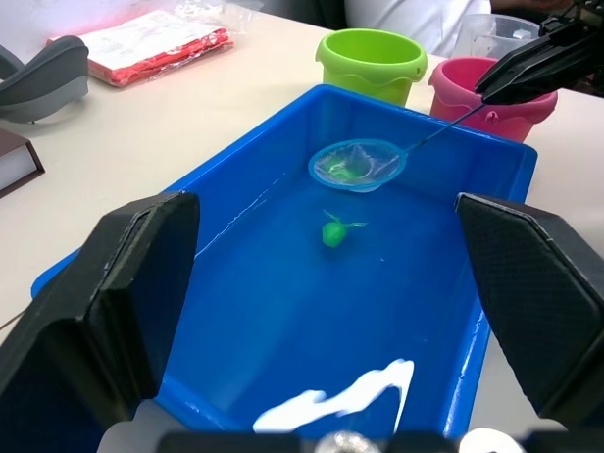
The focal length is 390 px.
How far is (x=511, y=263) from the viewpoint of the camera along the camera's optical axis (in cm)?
7.5

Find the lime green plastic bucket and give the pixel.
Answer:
(371,62)

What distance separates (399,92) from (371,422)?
0.303m

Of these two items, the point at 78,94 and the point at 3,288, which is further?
the point at 78,94

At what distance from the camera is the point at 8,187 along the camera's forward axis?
0.343 m

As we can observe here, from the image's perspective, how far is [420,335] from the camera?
0.801 feet

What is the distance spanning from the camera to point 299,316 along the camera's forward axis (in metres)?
0.255

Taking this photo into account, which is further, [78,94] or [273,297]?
[78,94]

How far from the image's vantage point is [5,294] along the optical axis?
0.263m

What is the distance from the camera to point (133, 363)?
0.210ft

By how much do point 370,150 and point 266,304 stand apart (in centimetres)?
17.2

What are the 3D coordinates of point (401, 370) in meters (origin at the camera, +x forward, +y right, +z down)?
(0.225, 0.058, 0.083)

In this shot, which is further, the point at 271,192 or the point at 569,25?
the point at 271,192

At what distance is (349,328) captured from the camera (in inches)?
9.80

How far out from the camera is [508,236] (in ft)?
0.249

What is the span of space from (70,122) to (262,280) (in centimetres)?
33.0

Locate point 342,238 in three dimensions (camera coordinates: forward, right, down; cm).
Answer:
(30.3, 3.1, 0.9)

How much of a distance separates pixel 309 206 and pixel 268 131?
72mm
